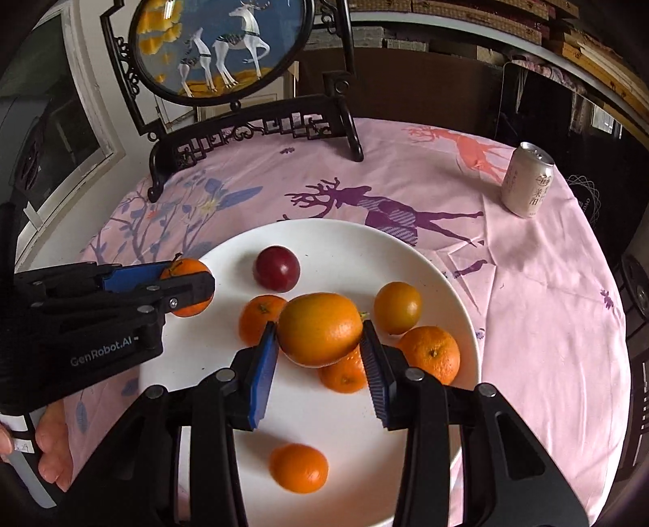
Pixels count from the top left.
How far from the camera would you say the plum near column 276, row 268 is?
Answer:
It's 19.6 cm away.
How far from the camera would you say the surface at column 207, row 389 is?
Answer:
It's 6.4 cm away.
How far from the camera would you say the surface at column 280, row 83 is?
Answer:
It's 89.8 cm away.
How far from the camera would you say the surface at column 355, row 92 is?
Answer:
It's 84.9 cm away.
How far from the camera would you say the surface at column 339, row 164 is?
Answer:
It's 35.1 cm away.
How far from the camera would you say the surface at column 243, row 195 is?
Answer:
It's 32.3 cm away.
